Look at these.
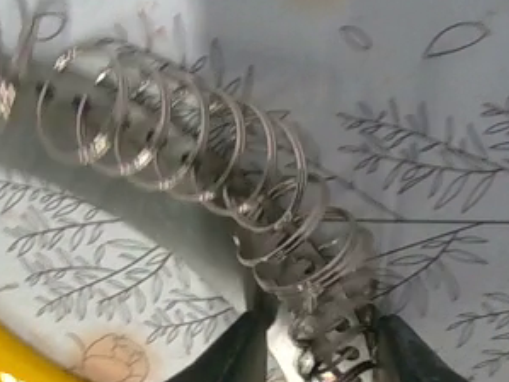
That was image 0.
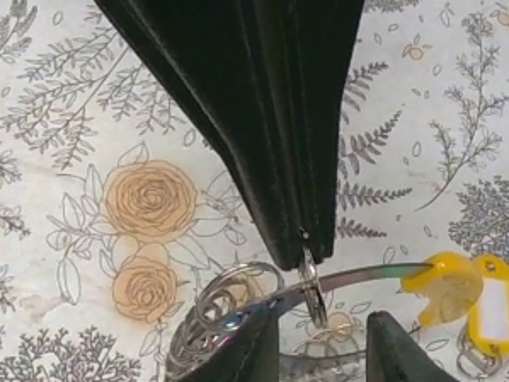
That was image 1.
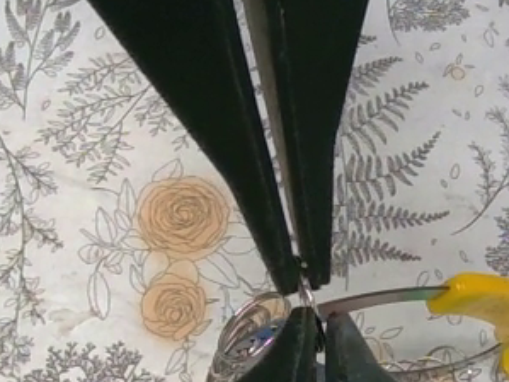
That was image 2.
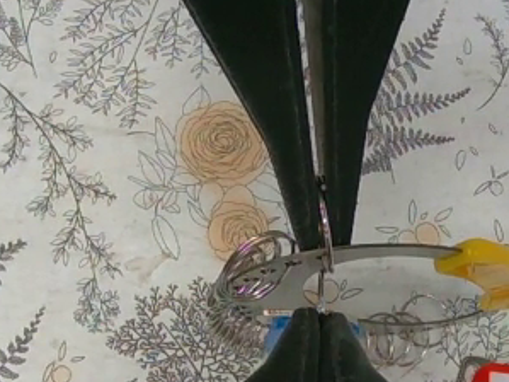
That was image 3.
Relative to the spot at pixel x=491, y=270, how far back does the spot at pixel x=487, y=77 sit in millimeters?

By about 142 millimeters.

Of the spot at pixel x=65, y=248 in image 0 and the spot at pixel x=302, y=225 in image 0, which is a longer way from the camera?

The spot at pixel x=65, y=248 in image 0 is farther.

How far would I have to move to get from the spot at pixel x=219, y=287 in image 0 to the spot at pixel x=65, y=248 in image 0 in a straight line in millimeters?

Roughly 37 millimeters in a straight line.

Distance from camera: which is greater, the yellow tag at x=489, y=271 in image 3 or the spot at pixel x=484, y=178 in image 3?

The more distant is the spot at pixel x=484, y=178 in image 3.

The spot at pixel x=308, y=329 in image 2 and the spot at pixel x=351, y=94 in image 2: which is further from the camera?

It would be the spot at pixel x=351, y=94 in image 2.

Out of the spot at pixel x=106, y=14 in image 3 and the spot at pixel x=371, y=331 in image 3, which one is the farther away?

The spot at pixel x=106, y=14 in image 3 sits farther back.

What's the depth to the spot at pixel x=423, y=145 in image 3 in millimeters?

I'd estimate 301 millimeters.

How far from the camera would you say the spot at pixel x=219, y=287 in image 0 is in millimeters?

Around 152 millimeters.

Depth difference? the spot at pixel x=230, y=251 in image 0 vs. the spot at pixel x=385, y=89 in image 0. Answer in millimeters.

Something like 21 millimeters.

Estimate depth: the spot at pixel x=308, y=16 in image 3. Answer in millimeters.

Maybe 132 millimeters.

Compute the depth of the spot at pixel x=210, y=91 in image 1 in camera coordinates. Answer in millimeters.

Estimated at 110 millimeters.

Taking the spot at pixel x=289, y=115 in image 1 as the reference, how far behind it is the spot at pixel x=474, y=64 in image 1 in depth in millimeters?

My estimate is 228 millimeters.

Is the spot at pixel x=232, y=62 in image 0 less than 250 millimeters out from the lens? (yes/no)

Yes.

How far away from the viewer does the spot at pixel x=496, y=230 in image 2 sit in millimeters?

Depth: 296 millimeters.

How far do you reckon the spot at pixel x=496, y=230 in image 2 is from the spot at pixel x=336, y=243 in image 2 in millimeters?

Approximately 75 millimeters.

